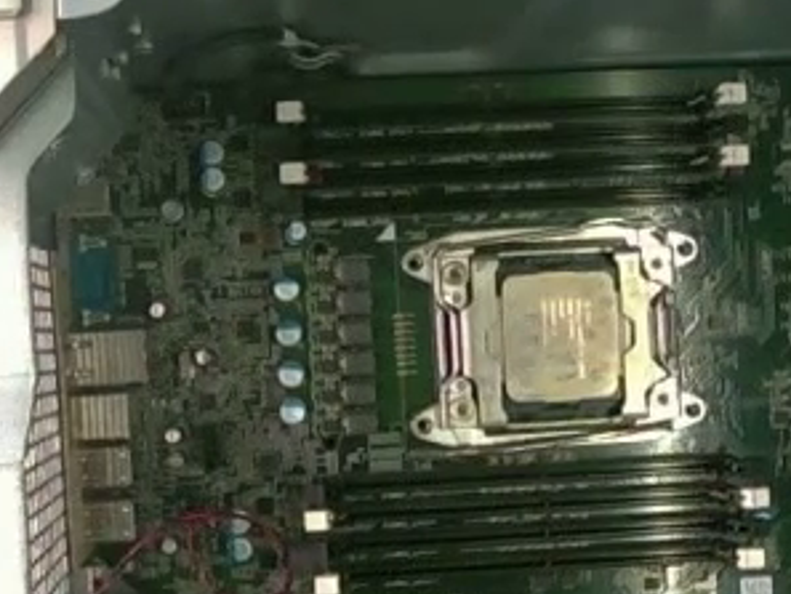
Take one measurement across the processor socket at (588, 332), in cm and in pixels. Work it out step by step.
True size ≈ 8.1 cm
Edge pixels: (436, 340), (673, 328)
Apparent size = √((673 - 436)² + (340 - 328)²) = 237 px
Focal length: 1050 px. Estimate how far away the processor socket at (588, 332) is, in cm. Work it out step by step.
Distance = focal length · true size / apparent size = 1050 · 8.1 / 237 = 35.9 cm
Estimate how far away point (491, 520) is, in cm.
36.1
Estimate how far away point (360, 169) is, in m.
0.356
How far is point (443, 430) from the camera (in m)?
0.360
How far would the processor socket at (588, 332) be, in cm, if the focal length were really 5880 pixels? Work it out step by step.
Distance = focal length · true size / apparent size = 5880 · 8.1 / 237 = 201.0 cm
